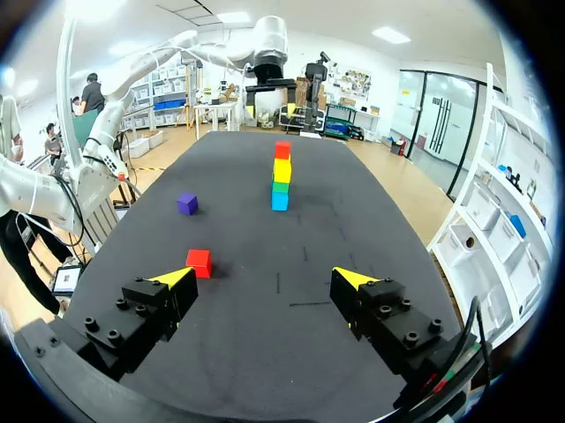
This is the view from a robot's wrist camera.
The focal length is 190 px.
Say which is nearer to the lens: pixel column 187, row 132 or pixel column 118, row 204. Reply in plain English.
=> That's pixel column 118, row 204.
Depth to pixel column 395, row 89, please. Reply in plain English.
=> I'd say 3.44m.
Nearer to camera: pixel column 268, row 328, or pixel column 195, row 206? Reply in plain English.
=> Going with pixel column 268, row 328.
